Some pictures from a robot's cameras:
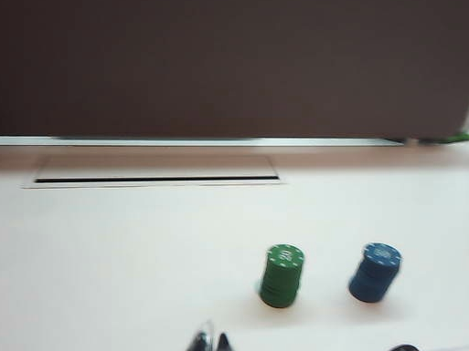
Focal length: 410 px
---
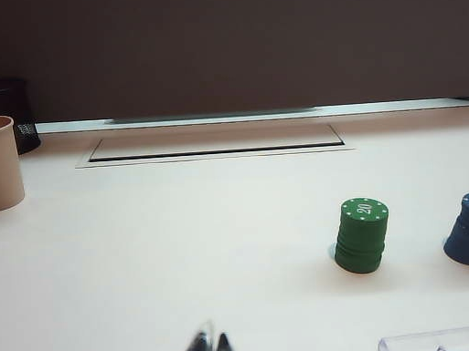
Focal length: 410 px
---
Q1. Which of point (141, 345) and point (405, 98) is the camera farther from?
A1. point (405, 98)

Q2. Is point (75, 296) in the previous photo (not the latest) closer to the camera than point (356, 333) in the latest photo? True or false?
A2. false

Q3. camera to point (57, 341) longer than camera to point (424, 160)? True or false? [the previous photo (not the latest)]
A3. false

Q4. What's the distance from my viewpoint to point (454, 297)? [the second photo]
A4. around 31.7 cm

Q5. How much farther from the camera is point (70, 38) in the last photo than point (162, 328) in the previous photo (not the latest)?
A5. 24.4 cm

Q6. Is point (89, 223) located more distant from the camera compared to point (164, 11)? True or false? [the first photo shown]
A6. false

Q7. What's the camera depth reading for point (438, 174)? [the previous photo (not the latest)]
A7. around 73.3 cm

